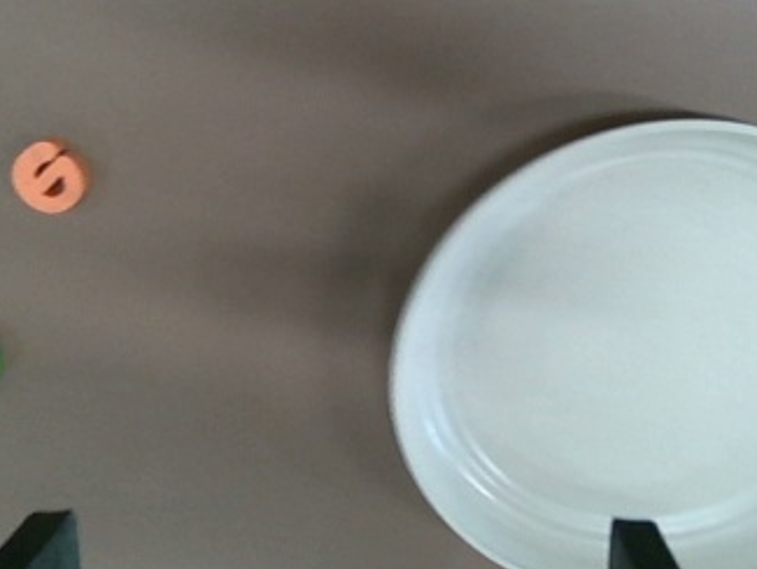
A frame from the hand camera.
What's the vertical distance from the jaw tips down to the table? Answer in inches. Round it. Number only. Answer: 7
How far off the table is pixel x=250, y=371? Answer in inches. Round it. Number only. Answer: 0
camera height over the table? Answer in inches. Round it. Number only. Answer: 12
